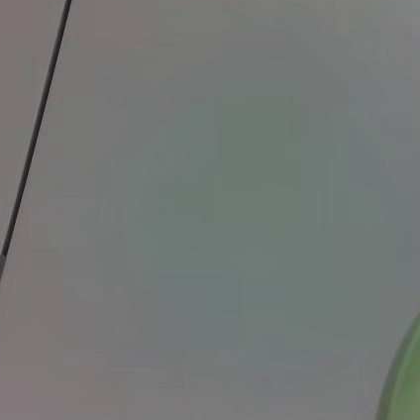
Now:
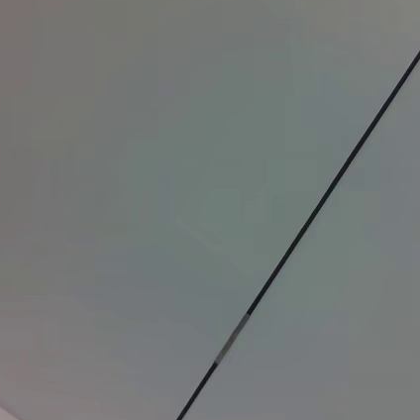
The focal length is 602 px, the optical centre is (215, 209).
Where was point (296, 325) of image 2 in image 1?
[59, 246]
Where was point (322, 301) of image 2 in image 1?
[77, 213]
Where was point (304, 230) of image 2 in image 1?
[33, 147]
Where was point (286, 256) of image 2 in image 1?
[24, 180]
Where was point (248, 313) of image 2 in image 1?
[3, 253]
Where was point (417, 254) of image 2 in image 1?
[154, 133]
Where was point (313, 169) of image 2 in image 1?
[19, 81]
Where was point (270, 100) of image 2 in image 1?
out of view
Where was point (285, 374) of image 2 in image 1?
[64, 299]
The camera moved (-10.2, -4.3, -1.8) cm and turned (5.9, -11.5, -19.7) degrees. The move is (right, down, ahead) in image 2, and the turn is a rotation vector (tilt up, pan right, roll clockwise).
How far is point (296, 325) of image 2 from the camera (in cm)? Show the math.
Same point in image 1: (59, 246)
Lens distortion: small
Corrected for the turn = (59, 246) rotated by (-5.9, 11.5, 19.7) degrees = (167, 272)
Shift in x = 167 - 296 = -129 px
Pixels from centre = 167 - 215 = -48 px
Depth = (focal length · move right - pixels from centre · move ahead) / shift = (602 · (-10.2) - (-48) · (-1.8)) / (-129) = (-6140.4 - 86.4) / (-129) = -6226.8 / (-129) = 48.3 cm
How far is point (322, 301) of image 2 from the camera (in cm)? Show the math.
Same point in image 1: (77, 213)
Lens distortion: small
Corrected for the turn = (77, 213) rotated by (-5.9, 11.5, 19.7) degrees = (194, 248)
Shift in x = 194 - 322 = -128 px
Pixels from centre = 194 - 215 = -21 px
Depth = (focal length · move right - pixels from centre · move ahead) / shift = (602 · (-10.2) - (-21) · (-1.8)) / (-128) = (-6140.4 - 37.8) / (-128) = -6178.2 / (-128) = 48.3 cm
